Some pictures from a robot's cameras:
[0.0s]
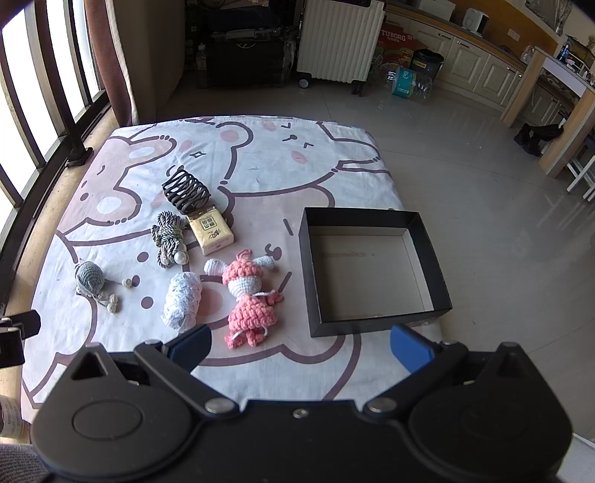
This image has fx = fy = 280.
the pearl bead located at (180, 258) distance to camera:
0.384 meters
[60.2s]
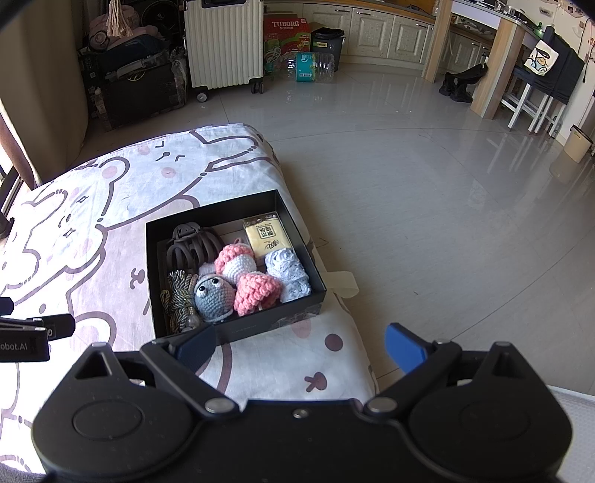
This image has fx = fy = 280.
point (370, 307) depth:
0.567 meters
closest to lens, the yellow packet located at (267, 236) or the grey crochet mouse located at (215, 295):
the grey crochet mouse
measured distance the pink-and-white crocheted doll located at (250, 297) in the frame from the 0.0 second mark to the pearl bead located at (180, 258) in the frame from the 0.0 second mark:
0.126 meters
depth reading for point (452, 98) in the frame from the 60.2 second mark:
1.417 meters
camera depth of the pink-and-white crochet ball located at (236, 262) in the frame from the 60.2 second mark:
0.340 meters
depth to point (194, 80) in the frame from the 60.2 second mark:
1.026 meters
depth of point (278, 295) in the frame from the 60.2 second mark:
0.330 meters
